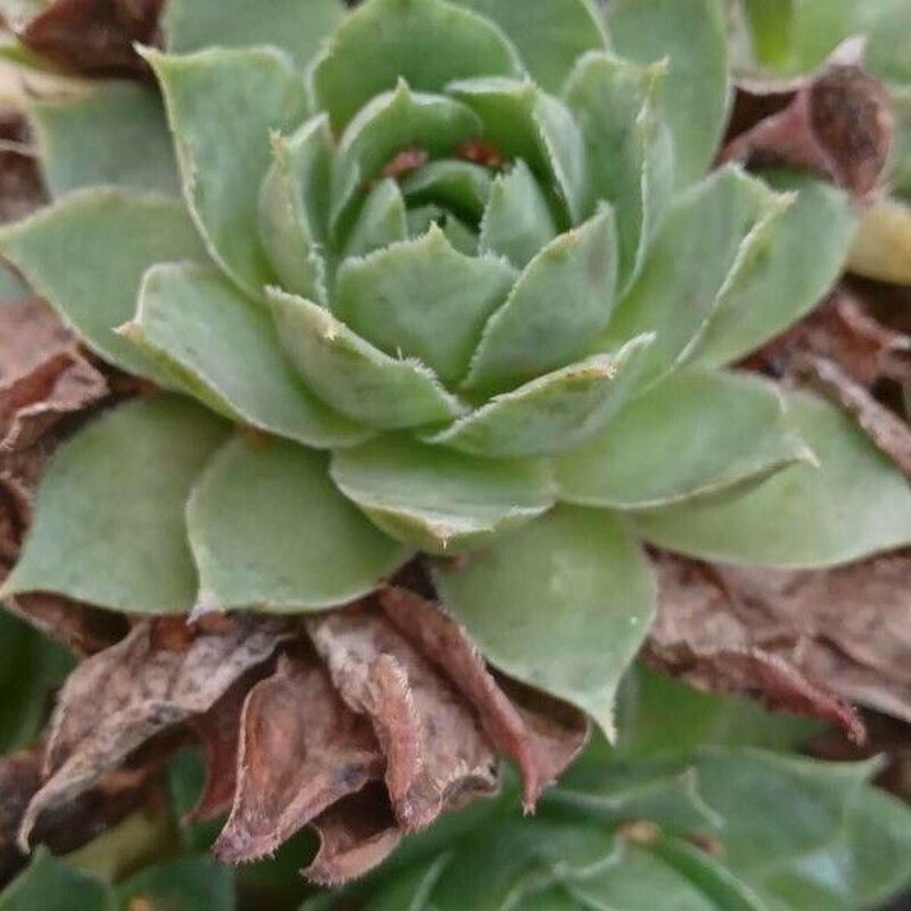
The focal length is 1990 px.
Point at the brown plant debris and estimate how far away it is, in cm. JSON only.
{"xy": [141, 699], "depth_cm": 15.1}
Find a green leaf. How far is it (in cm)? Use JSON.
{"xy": [682, 444], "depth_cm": 15.9}
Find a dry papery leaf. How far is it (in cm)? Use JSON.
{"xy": [817, 122], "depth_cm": 16.7}
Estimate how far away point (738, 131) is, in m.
0.170
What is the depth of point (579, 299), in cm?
15.1
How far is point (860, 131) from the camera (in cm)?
16.6
